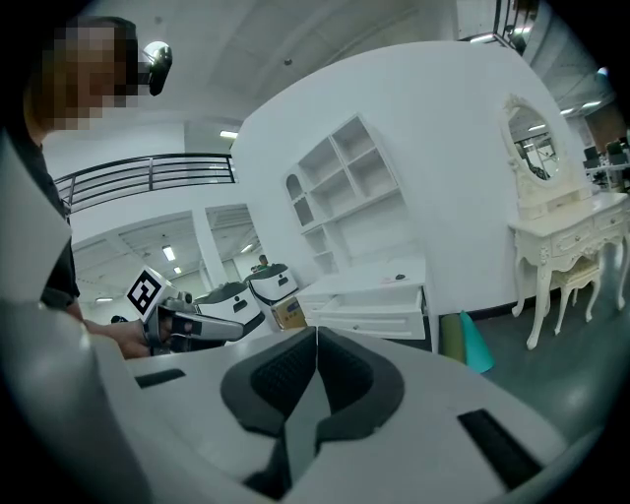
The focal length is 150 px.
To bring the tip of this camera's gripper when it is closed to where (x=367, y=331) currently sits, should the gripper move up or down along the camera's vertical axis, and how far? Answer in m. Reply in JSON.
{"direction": "down", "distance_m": 0.315}

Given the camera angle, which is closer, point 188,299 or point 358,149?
point 188,299

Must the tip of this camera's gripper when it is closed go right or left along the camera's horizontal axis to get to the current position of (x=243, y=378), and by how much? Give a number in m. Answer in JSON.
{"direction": "left", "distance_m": 0.021}

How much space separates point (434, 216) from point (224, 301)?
1908 mm

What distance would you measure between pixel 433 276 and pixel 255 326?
5.657ft

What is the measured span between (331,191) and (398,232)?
757 mm

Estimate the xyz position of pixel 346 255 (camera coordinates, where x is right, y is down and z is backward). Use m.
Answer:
(0.311, 0.023, -1.472)

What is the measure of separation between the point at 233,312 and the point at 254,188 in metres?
2.007

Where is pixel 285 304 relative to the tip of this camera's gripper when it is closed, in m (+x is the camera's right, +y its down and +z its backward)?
(-0.308, 0.486, -1.380)

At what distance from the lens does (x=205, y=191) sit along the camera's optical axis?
211.5cm

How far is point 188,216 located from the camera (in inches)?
78.58

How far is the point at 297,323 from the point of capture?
1.506m

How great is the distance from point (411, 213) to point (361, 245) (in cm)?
60.1

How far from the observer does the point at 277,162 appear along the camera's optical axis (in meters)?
1.813

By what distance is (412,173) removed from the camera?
952 mm

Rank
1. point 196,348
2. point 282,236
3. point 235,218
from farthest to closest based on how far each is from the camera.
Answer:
point 235,218, point 282,236, point 196,348

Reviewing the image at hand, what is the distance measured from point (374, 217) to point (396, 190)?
35.4 cm

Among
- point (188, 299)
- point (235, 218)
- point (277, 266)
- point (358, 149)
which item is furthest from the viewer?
point (235, 218)

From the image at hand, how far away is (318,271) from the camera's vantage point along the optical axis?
5.115ft

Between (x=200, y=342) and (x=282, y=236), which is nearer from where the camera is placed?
(x=200, y=342)

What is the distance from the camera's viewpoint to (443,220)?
907mm

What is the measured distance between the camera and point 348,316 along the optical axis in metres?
0.688

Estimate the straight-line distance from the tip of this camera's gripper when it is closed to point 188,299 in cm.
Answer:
24.2

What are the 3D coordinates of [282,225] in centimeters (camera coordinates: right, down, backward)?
(-49.3, -39.4, -209.3)

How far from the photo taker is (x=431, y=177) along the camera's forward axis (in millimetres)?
874

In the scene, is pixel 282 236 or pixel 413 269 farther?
pixel 282 236

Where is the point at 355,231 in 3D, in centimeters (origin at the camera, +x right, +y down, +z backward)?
(38.7, -20.8, -140.8)
